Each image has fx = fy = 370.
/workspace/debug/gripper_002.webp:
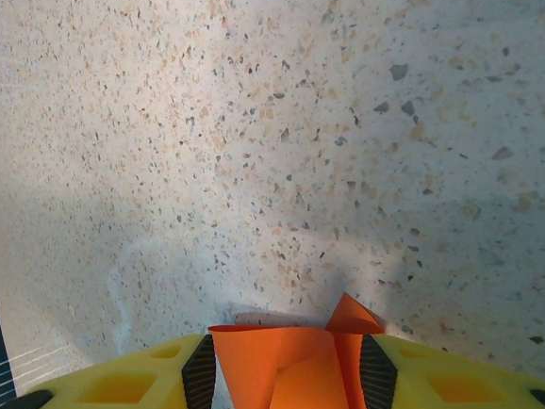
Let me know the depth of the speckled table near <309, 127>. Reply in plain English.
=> I'd estimate 106 millimetres.
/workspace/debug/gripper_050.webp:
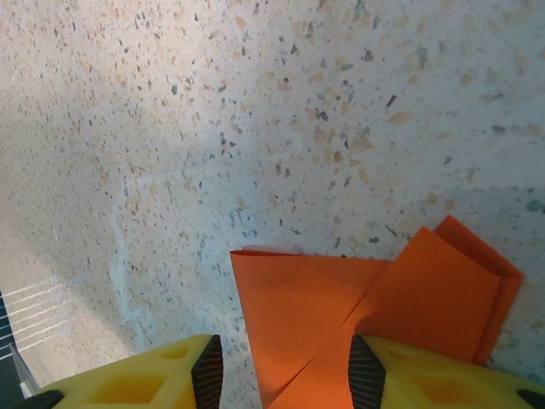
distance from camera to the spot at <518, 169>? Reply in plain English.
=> About 59 millimetres.
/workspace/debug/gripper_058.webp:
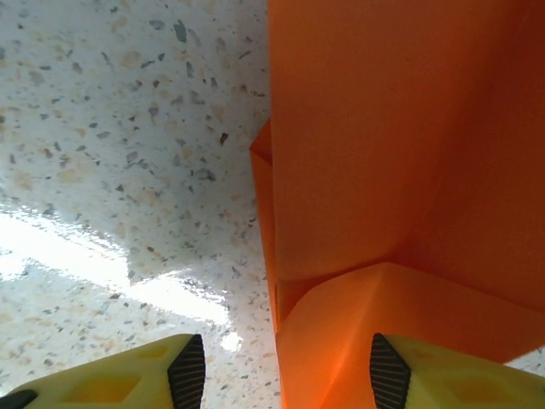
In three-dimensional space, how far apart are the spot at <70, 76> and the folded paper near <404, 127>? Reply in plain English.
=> It's about 92 millimetres.
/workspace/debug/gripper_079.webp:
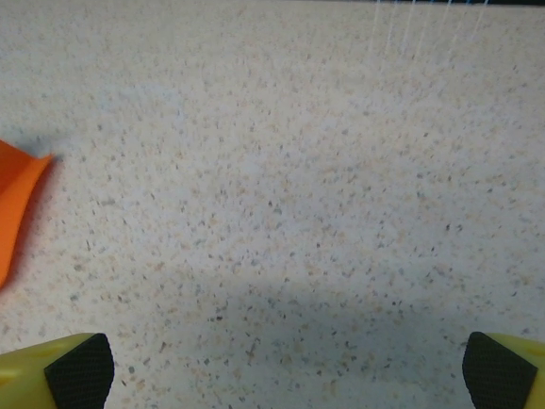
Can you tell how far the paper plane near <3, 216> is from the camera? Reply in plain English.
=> Around 212 millimetres.
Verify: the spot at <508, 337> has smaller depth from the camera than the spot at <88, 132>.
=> yes
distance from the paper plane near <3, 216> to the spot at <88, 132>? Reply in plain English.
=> Approximately 81 millimetres.
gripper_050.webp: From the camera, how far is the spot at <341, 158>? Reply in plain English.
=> The camera is 83 millimetres from the spot at <341, 158>.
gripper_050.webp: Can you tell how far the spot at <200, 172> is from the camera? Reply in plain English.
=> 122 millimetres or so.
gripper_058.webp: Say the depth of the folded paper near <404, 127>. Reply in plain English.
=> 108 millimetres or so.
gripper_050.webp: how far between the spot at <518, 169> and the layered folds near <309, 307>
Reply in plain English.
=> About 59 millimetres.
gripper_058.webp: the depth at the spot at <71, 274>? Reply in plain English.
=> Estimated at 112 millimetres.
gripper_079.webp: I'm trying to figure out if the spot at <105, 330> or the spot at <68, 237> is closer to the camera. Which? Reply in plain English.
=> The nearer one is the spot at <105, 330>.
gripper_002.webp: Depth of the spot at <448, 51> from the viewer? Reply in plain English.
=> Around 78 millimetres.
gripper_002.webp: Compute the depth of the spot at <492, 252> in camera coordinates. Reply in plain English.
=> The camera is 79 millimetres from the spot at <492, 252>.
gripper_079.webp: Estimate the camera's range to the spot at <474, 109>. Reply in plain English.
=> It's 263 millimetres away.
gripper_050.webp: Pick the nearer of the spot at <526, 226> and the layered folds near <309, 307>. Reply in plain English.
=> Should be the spot at <526, 226>.
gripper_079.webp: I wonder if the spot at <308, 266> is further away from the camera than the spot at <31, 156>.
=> no
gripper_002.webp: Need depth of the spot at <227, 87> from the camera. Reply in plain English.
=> About 127 millimetres.
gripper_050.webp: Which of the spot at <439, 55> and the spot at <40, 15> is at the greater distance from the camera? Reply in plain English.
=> The more distant is the spot at <40, 15>.
